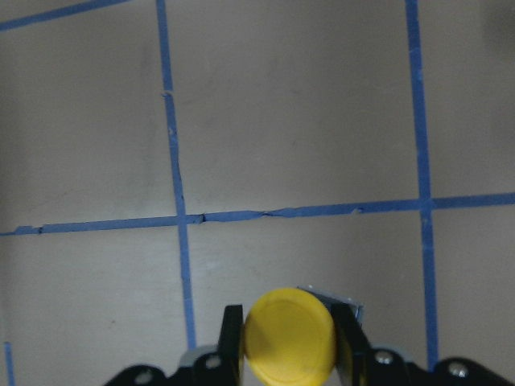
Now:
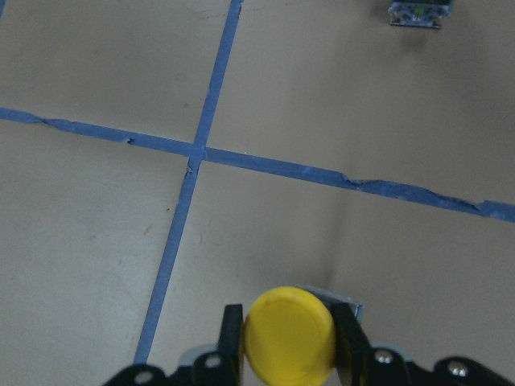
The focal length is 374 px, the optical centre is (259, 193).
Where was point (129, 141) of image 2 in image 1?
[358, 211]
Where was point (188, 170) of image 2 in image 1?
[423, 221]
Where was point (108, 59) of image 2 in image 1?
[308, 148]
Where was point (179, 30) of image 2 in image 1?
[368, 108]
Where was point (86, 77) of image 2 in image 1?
[293, 168]
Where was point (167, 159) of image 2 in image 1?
[400, 217]
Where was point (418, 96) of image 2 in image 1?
out of view
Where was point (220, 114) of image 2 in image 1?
[436, 170]
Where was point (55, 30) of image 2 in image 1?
[241, 134]
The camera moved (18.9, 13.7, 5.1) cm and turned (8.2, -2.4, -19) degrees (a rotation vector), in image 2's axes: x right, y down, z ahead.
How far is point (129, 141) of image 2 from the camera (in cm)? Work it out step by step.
Match in image 1: (358, 211)
Lens distortion: small
With the camera's turn undone = (358, 211) rotated by (-8.2, 2.4, 19) degrees = (357, 300)
Disparity in x = 357 - 129 = 228 px
Pixels from centre = 357 - 259 = 98 px
Depth = (focal length × move right - pixels from centre × move ahead) / disparity = (374 × 18.9 - 98 × 5.1) / 228 = (7068.6 - 499.8) / 228 = 6568.8 / 228 = 28.8 cm
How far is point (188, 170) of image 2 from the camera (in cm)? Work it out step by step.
Match in image 1: (423, 221)
Lens distortion: small
With the camera's turn undone = (423, 221) rotated by (-8.2, 2.4, 19) degrees = (419, 334)
Disparity in x = 419 - 188 = 231 px
Pixels from centre = 419 - 259 = 160 px
Depth = (focal length × move right - pixels from centre × move ahead) / disparity = (374 × 18.9 - 160 × 5.1) / 231 = (7068.6 - 816) / 231 = 6252.6 / 231 = 27.1 cm
